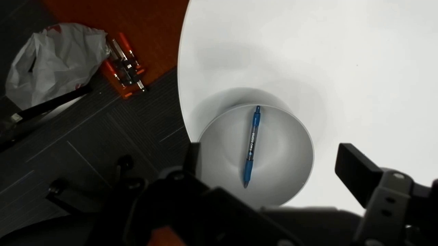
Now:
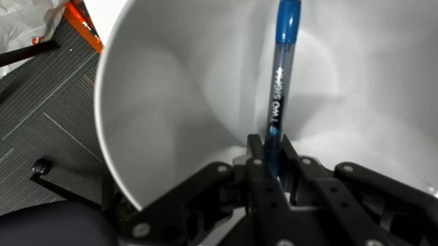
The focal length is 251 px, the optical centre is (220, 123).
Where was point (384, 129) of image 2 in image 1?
[293, 160]
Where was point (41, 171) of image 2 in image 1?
[56, 191]
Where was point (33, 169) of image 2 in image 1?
[49, 189]
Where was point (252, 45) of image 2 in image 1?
[243, 125]
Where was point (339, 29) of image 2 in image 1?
[276, 122]
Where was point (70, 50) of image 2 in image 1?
[100, 93]
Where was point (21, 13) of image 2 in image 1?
[77, 69]
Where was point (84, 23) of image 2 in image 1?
[115, 74]
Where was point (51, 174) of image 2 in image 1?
[63, 195]
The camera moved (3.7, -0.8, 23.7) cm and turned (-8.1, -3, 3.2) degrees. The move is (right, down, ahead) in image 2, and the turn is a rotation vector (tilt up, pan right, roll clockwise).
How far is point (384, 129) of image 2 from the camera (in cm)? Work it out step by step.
Same point in image 1: (293, 160)
Lens distortion: small
With the camera's turn undone = (293, 160) rotated by (8.1, 3, -3.2) degrees = (308, 120)
Shift in x = 308 - 384 = -76 px
Pixels from centre = 308 - 220 = 88 px
Depth = (focal length * move right - pixels from centre * move ahead) / shift = (251 * 3.7 - 88 * 23.7) / (-76) = (928.7 - 2085.6) / (-76) = -1156.9 / (-76) = 15.2 cm
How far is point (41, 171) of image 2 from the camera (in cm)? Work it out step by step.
Same point in image 1: (56, 191)
Lens distortion: small
With the camera's turn undone = (56, 191) rotated by (8.1, 3, -3.2) degrees = (81, 161)
Shift in x = 81 - 41 = 40 px
Pixels from centre = 81 - 220 = -139 px
Depth = (focal length * move right - pixels from centre * move ahead) / shift = (251 * 3.7 - (-139) * 23.7) / 40 = (928.7 - (-3294.3)) / 40 = 4223 / 40 = 105.6 cm
